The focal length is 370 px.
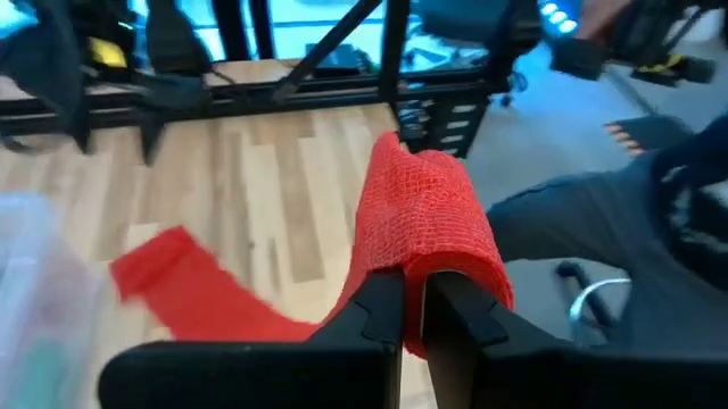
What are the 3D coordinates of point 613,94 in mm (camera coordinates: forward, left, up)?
(2167, -1468, 676)

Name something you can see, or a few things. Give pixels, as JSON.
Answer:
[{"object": "band", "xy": [438, 205]}]

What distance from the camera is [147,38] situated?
535 mm

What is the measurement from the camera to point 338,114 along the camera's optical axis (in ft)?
2.292

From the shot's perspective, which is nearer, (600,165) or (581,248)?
(581,248)

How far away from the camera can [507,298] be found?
9.1 centimetres

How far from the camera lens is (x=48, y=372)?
1.211 feet

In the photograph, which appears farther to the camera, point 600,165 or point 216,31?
point 600,165

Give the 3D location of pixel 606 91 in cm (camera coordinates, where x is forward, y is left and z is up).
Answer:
(218.7, -144.1, 70.3)

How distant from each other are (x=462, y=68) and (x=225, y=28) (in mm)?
621

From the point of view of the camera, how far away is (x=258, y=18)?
4.585 feet

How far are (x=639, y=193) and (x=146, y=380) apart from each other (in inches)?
35.54

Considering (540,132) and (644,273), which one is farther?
(540,132)

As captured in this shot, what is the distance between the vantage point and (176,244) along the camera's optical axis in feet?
1.669

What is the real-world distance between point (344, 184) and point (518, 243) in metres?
0.570

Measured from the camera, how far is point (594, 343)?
1.174 meters

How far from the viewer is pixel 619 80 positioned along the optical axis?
7.476ft

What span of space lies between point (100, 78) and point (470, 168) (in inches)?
61.27
